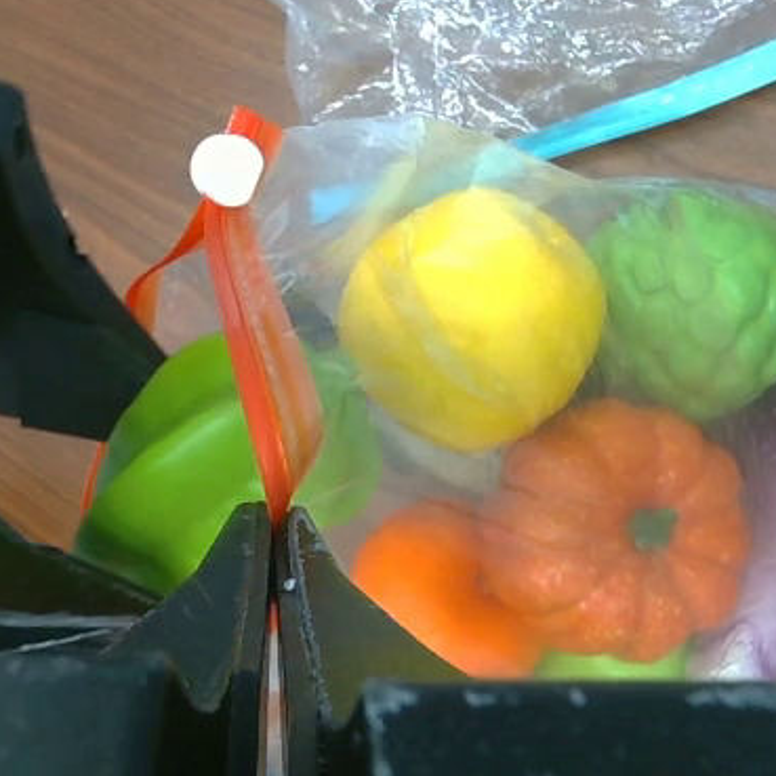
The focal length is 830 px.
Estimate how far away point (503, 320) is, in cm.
22.2
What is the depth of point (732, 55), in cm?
30.2
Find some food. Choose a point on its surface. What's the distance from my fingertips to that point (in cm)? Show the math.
Where the fingertips would meet: pixel (274, 521), depth ≈ 14.9 cm
Food: pixel (613, 524), depth ≈ 23.6 cm
Ahead = object depth − fingertip depth = 23.6 − 14.9 = 8.7 cm
Right of the fingertips ≈ 9.6 cm
Down from the fingertips ≈ 1.2 cm
Distance = √(ahead² + right² + down²) = √(8.7² + 9.6² + 1.2²) = 13.0 cm
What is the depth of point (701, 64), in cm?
30.7
